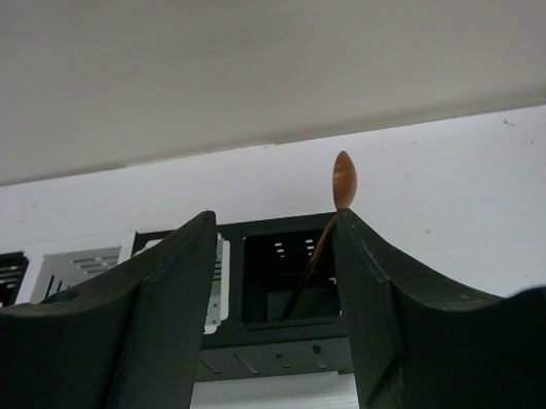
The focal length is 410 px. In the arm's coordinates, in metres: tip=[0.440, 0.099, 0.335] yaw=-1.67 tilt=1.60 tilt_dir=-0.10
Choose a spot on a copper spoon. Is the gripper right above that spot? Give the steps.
Copper spoon: pixel (344, 175)
Spot straight below the gripper: (334, 402)
Offset right in the image ≈ 0.030 m
Offset up in the image ≈ 0.117 m
Image right, in the arm's axes = (cos(yaw), sin(yaw)) = (cos(-1.67), sin(-1.67)) = (-0.099, -0.995)
Image up, in the arm's axes = (-sin(yaw), cos(yaw)) = (0.995, -0.099)
Move = offset right × image right + offset up × image up = 0.030 × (-0.099, -0.995) + 0.117 × (0.995, -0.099) = (0.113, -0.041) m
New position = tip + move = (0.440, 0.099) + (0.113, -0.041) = (0.553, 0.058) m
Distance to move = √(0.113² + (-0.041)²) = 0.120 m
Lined up (within 0.02 m)? 0.120 ≥ 0.02, so no
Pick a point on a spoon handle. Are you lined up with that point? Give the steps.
Spoon handle: pixel (310, 268)
Spot straight below the gripper: (334, 402)
Offset right in the image ≈ -0.007 m
Offset up in the image ≈ 0.082 m
Image right, in the arm's axes = (cos(yaw), sin(yaw)) = (cos(-1.67), sin(-1.67)) = (-0.099, -0.995)
Image up, in the arm's axes = (-sin(yaw), cos(yaw)) = (0.995, -0.099)
Move = offset right × image right + offset up × image up = -0.007 × (-0.099, -0.995) + 0.082 × (0.995, -0.099) = (0.082, -0.001) m
New position = tip + move = (0.440, 0.099) + (0.082, -0.001) = (0.522, 0.098) m
Distance to move = √(0.082² + (-0.001)²) = 0.082 m
Lined up (within 0.02 m)? 0.082 ≥ 0.02, so no
